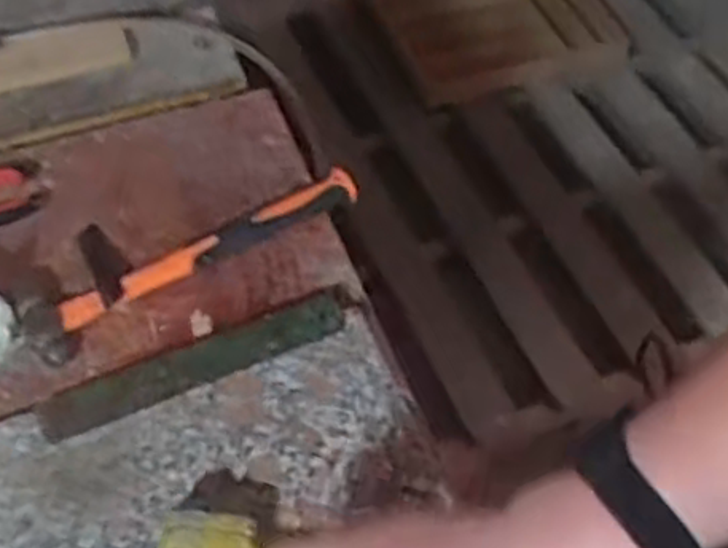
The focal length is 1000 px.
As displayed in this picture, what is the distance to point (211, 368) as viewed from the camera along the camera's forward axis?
709 mm

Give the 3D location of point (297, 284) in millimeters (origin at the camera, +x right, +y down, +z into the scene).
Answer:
(-51, 8, 765)

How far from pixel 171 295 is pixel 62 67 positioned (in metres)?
0.279

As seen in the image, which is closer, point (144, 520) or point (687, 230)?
point (144, 520)

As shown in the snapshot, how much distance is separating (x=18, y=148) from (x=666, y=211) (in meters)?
1.178

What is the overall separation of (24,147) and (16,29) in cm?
13.3

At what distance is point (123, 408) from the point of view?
2.270 feet

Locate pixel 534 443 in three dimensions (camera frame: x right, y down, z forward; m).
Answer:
(0.255, 0.253, 1.515)

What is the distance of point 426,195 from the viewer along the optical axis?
178.9 centimetres

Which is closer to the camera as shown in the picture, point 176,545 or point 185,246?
point 176,545

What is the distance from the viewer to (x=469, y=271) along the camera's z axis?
1.762m

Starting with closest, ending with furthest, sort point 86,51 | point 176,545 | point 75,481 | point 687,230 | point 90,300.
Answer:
point 176,545
point 75,481
point 90,300
point 86,51
point 687,230

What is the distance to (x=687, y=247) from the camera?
5.539 ft

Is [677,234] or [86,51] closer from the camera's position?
[86,51]

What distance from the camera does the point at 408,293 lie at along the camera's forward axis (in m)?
1.719

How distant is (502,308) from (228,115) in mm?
954

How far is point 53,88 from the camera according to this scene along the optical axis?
0.892 meters

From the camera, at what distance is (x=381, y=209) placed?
1.761 m

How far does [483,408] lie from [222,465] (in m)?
1.008

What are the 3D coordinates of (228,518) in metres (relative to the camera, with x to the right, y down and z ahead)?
(-0.082, 0.148, 0.613)

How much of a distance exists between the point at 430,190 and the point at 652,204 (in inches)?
15.15

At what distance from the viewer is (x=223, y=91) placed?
900 millimetres

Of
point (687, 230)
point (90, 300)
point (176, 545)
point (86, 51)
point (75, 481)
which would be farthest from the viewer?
point (687, 230)
